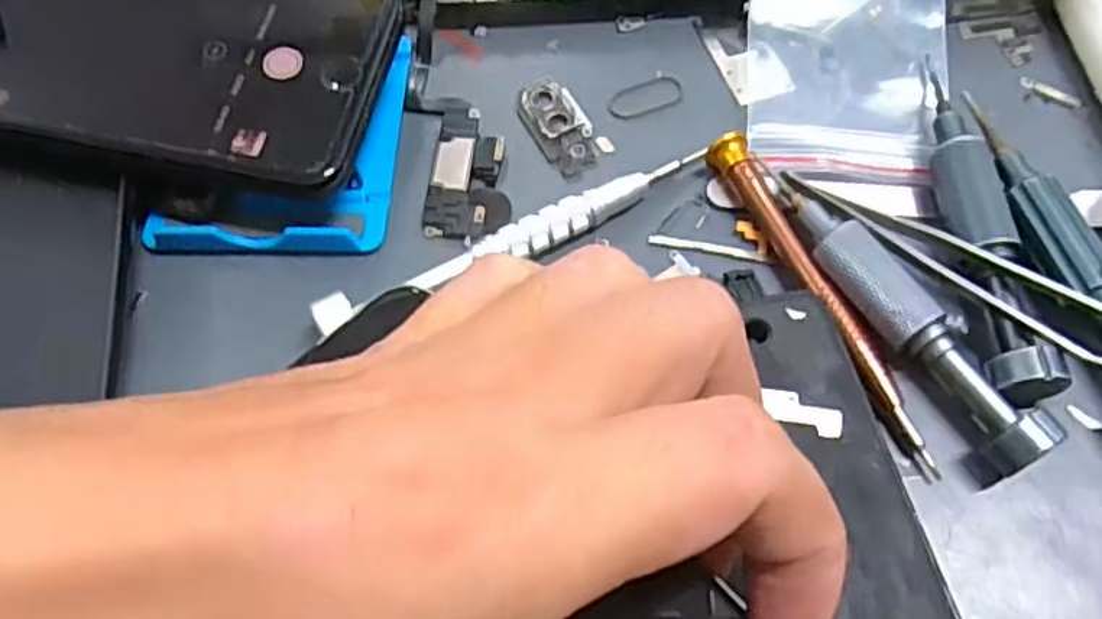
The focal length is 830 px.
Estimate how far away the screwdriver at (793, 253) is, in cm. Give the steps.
Edge pixels: (718, 137), (929, 476)
Real size across the line of sight ≈ 10.6 cm
Size in the image = √((929 - 718)² + (476 - 137)²) = 399 px
Depth = focal length · real size / size in the image = 830 · 10.6 / 399 = 22.1 cm
